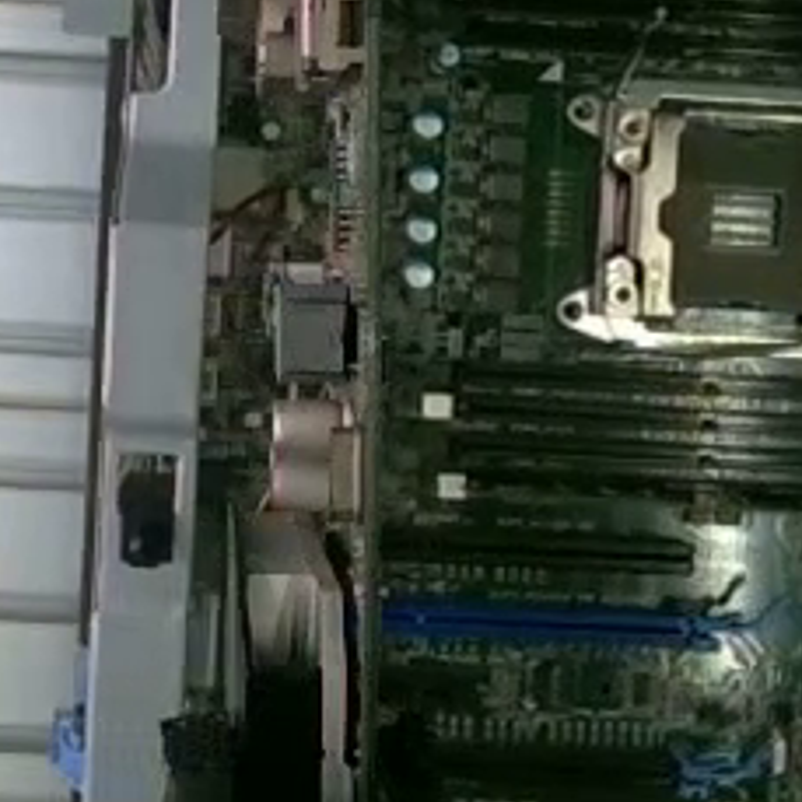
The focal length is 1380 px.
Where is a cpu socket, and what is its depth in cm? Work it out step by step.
Location: (744, 190)
Edge pixels: (735, 351), (749, 89)
Size in pixels = √((749 − 735)² + (351 − 89)²) = 262 px
True size ≈ 7.3 cm
Depth = focal length × true size / size in pixels = 1380 × 7.3 / 262 = 38.5 cm
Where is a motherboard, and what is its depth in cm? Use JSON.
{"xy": [789, 330], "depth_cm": 38.5}
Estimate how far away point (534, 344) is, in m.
0.387
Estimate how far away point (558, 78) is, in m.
0.384
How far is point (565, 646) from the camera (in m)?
0.391
